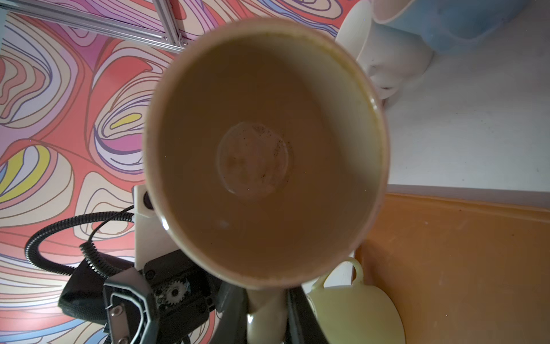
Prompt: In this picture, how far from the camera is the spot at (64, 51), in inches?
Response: 23.4

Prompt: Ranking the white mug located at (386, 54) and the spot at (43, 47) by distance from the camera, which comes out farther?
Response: spot at (43, 47)

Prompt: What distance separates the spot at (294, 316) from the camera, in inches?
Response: 2.4

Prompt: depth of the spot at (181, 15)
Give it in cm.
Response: 55.9

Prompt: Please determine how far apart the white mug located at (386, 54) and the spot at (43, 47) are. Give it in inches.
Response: 36.1

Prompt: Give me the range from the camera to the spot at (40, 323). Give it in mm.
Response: 584

